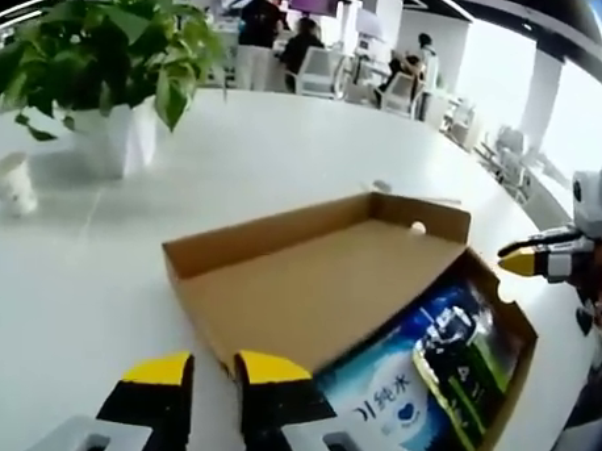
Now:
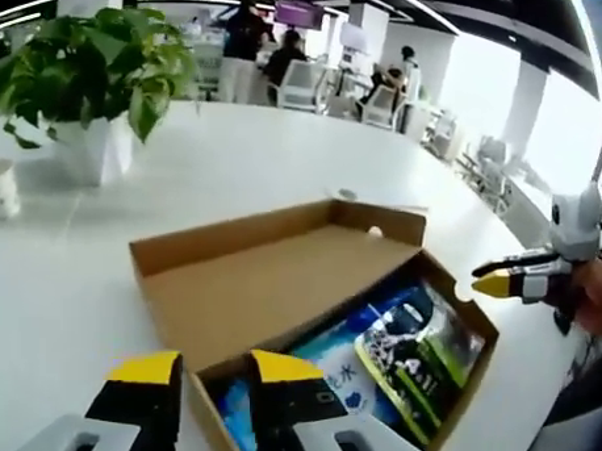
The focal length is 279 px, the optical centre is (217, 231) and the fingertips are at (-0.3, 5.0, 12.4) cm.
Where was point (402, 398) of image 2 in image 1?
[454, 408]
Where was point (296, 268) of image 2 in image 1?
[344, 269]
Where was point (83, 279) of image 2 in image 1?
[108, 281]
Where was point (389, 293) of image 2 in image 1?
[439, 296]
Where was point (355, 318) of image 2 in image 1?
[409, 324]
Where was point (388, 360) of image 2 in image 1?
[441, 368]
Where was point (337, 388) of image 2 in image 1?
[391, 400]
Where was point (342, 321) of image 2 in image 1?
[396, 327]
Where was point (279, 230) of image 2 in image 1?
[319, 226]
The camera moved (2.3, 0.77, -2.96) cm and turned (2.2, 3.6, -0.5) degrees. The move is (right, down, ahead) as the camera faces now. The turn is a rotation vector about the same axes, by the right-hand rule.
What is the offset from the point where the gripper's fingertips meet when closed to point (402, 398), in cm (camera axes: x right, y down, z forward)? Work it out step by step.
Match in image 1: (454, 408)
Lens distortion: too large to triangulate
Depth ~ 15.2 cm
Right of the camera ~ 14.4 cm
Down from the camera ~ 13.0 cm
From the fingertips = (right, down, depth) - fingertips = (14.4, 13.0, 15.2) - (-0.3, 5.0, 12.4) = (14.7, 8.0, 2.8) cm
Would closing now pinch that exact spot? no
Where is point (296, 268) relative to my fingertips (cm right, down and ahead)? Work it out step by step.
Match in image 1: (344, 269)
Lens distortion: too large to triangulate
Depth ~ 27.0 cm
Right of the camera ~ 7.9 cm
Down from the camera ~ 3.7 cm
From the fingertips = (right, down, depth) - fingertips = (7.9, 3.7, 27.0) - (-0.3, 5.0, 12.4) = (8.2, -1.3, 14.6) cm
Would closing now pinch that exact spot? no
